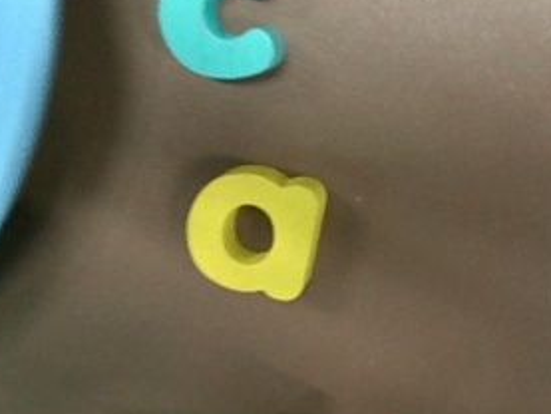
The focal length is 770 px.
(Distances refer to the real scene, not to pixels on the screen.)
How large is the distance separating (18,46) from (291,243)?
60 mm

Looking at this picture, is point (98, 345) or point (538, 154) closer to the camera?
point (538, 154)

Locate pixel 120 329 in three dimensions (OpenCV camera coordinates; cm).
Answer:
(-3.3, 2.6, 17.1)

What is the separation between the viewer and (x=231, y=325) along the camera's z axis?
0.542ft

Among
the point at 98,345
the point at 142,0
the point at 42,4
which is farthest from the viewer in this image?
the point at 98,345

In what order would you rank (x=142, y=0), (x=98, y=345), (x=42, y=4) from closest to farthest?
(x=42, y=4)
(x=142, y=0)
(x=98, y=345)

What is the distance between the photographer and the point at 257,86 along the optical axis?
15.1 cm

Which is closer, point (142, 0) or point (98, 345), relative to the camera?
point (142, 0)

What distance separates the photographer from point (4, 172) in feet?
0.452

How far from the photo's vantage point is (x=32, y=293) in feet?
0.566

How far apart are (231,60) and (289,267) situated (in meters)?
0.041

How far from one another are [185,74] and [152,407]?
0.241 feet

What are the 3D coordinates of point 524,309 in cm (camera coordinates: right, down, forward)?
(5.0, 2.1, 15.1)

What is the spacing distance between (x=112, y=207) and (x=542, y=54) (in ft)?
0.298

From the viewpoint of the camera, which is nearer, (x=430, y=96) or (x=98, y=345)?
(x=430, y=96)

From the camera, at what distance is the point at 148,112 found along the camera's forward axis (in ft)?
0.513

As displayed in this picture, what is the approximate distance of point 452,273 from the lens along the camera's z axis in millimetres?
152

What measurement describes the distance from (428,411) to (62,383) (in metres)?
0.081

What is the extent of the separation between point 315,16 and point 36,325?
3.55 inches

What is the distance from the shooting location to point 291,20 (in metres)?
0.146

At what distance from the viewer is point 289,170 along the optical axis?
0.154 metres

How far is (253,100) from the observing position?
151 mm

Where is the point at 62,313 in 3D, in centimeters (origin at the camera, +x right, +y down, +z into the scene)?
(-4.5, 2.3, 17.2)
